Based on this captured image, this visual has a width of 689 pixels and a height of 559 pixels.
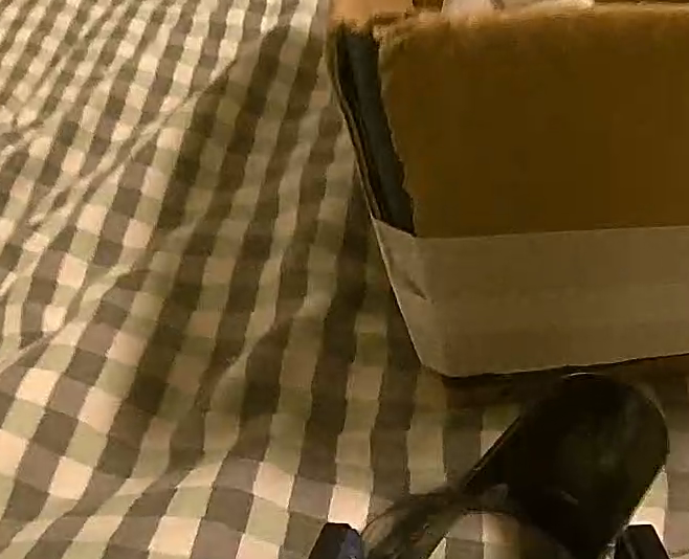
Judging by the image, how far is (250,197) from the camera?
0.23 meters

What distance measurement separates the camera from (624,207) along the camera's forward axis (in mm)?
101

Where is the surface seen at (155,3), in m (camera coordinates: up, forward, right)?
(0.167, 0.356, -0.120)

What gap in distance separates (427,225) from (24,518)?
0.381 feet

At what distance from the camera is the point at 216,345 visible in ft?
0.60

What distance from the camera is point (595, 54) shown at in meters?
0.08

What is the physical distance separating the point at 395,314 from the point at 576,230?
3.22 inches

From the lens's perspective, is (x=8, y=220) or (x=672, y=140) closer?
(x=672, y=140)

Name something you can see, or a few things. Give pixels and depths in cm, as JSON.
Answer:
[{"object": "dark case", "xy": [511, 552], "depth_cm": 13.2}]

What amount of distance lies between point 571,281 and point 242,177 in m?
0.15

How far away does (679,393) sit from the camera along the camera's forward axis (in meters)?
0.15

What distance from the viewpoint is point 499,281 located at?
118 mm

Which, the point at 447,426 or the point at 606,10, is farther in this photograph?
the point at 447,426

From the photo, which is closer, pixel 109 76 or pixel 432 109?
pixel 432 109

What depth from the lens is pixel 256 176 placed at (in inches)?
9.21

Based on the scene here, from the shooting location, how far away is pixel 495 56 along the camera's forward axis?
3.26 inches

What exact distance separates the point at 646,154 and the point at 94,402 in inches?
5.59

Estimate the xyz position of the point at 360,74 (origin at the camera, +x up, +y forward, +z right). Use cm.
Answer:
(3.0, 9.1, 0.1)
